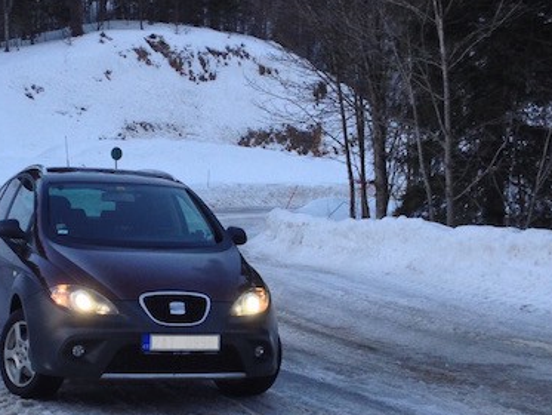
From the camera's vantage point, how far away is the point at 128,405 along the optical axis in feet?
20.3

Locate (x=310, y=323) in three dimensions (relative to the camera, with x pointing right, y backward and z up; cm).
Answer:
(37, -1003, -129)

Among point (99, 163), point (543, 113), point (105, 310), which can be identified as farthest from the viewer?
point (99, 163)

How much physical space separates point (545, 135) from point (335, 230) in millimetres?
5714

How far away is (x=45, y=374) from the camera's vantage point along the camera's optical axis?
5.97m

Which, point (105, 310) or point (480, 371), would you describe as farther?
point (480, 371)

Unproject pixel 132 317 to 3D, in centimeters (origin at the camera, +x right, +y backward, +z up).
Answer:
(-96, -591, -73)

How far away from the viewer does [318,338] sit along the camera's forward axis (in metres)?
9.14

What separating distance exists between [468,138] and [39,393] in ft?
53.1

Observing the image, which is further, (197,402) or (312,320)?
(312,320)

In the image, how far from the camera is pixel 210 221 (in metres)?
7.60

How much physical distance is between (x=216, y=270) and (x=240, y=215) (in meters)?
24.4

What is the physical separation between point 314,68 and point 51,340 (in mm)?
18604

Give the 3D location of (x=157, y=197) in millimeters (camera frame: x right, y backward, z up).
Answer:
(-1027, -7708, 82)

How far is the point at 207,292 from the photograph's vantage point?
6210 millimetres

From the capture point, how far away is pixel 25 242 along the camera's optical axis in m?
6.86

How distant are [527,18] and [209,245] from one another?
14.3 metres

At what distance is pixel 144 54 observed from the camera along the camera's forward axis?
2292 inches

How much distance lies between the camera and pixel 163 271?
6.27m

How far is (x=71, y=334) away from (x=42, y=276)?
605 mm

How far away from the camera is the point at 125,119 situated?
52.8m

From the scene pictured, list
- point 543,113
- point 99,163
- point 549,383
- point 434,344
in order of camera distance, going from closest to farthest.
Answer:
point 549,383, point 434,344, point 543,113, point 99,163

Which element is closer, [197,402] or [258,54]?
[197,402]
